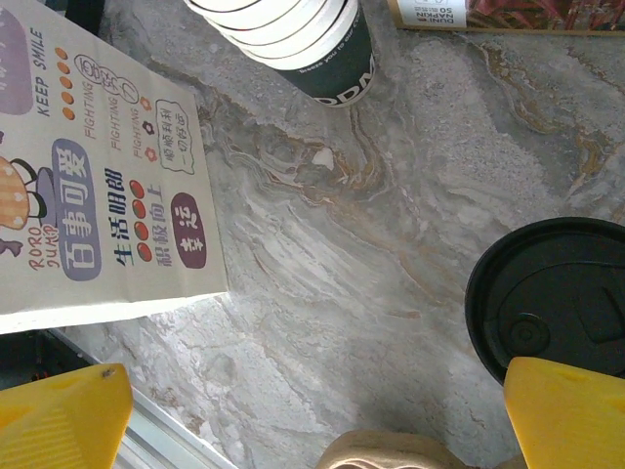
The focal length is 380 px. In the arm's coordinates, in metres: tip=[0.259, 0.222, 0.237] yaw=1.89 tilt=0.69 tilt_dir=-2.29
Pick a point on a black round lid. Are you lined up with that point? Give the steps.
Black round lid: at (557, 293)
Spot straight below the gripper: (425, 314)
Offset right in the image: about 0.069 m
Offset up in the image: about 0.018 m
Image right, in the arm's axes = (cos(yaw), sin(yaw)) = (cos(1.89), sin(1.89)) = (-0.314, 0.949)
Image up, in the arm's axes = (-sin(yaw), cos(yaw)) = (-0.949, -0.314)
Move = offset right * image right + offset up * image up = 0.069 * (-0.314, 0.949) + 0.018 * (-0.949, -0.314) = (-0.039, 0.060) m
Goal = tip + move = (0.259, 0.222) + (-0.039, 0.060) = (0.220, 0.282) m
Distance to move = sqrt((-0.039)^2 + 0.060^2) = 0.072 m
Lined up (within 0.02 m)? 0.072 >= 0.02, so no
